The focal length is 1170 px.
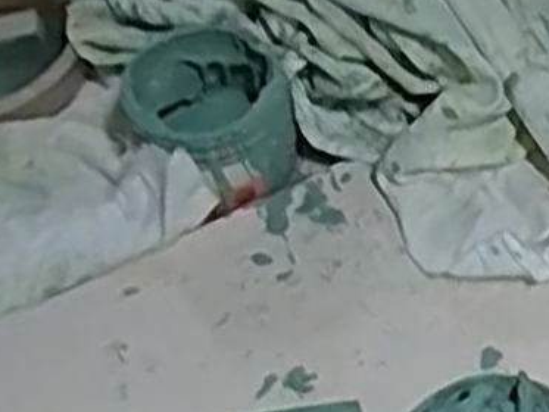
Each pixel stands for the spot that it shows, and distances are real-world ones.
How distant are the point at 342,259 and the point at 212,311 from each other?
2.63 inches

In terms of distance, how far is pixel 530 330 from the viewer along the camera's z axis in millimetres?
526

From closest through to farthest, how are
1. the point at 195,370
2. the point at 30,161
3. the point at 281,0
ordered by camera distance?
the point at 195,370, the point at 281,0, the point at 30,161

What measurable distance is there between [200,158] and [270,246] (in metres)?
0.06

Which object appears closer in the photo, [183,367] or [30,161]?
[183,367]

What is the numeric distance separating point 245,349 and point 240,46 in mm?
155

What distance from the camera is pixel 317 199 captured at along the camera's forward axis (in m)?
0.58

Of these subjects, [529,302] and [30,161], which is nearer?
[529,302]

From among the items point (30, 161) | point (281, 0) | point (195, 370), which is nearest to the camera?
point (195, 370)

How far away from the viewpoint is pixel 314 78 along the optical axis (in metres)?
0.59

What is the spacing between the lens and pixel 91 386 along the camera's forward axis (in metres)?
0.54

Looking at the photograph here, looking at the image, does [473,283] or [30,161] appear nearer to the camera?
[473,283]

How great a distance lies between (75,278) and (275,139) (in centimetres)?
11.8

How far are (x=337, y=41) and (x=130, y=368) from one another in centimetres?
18.5

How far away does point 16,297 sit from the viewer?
22.81 inches

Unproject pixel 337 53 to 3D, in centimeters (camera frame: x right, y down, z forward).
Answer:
(3.1, -7.4, 57.5)

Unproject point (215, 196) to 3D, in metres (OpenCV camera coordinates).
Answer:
(-0.028, -0.005, 0.574)

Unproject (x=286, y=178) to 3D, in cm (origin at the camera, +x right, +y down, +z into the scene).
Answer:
(0.6, -1.4, 60.6)

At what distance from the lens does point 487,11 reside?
0.58 m

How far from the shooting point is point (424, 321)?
0.53 m

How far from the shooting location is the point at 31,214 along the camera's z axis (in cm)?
62.0

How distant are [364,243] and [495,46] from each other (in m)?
0.12

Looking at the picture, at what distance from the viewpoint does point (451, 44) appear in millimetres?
553
